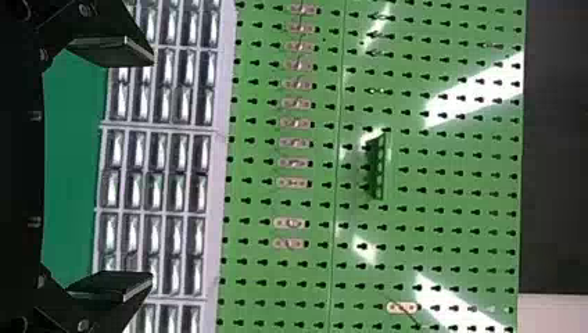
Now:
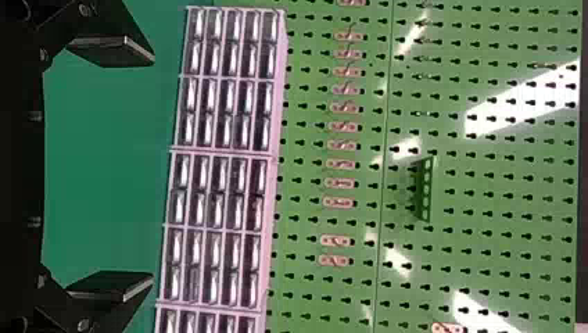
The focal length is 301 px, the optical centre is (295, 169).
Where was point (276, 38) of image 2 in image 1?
[219, 4]
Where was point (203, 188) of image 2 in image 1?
[139, 167]
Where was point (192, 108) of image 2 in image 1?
[125, 80]
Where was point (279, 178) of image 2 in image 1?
[229, 158]
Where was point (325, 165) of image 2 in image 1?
[278, 144]
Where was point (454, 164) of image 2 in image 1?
[407, 142]
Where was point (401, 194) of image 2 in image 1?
[355, 174]
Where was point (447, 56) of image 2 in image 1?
[400, 32]
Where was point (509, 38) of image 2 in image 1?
[461, 17]
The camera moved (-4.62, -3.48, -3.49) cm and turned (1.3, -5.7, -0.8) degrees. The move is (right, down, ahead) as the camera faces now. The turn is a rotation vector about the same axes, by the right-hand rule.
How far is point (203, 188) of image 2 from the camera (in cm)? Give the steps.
In image 1: (139, 167)
Lens distortion: small
With the camera's turn undone = (139, 167) rotated by (-1.3, 5.7, 0.8) degrees = (175, 172)
Disparity in x = 175 - 203 = -28 px
Pixels from centre = 175 - 295 = -120 px
Depth = (focal length × move right - pixels from centre × move ahead) / disparity = (301 × (-4.62) - (-120) × (-3.49)) / (-28) = (-1390.62 - 418.8) / (-28) = -1809.42 / (-28) = 64.6 cm
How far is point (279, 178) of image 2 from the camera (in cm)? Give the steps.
In image 1: (229, 158)
Lens distortion: small
With the camera's turn undone = (229, 158) rotated by (-1.3, 5.7, 0.8) degrees = (260, 164)
Disparity in x = 260 - 279 = -19 px
Pixels from centre = 260 - 295 = -35 px
Depth = (focal length × move right - pixels from centre × move ahead) / disparity = (301 × (-4.62) - (-35) × (-3.49)) / (-19) = (-1390.62 - 122.15) / (-19) = -1512.77 / (-19) = 79.6 cm
